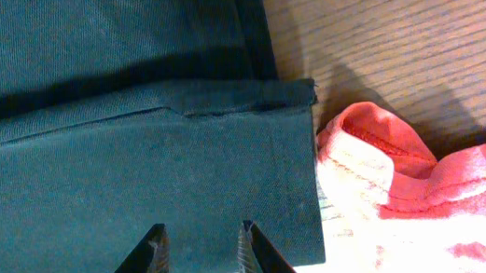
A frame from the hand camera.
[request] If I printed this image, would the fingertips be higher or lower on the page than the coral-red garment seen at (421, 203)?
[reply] lower
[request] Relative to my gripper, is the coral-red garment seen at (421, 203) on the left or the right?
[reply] right
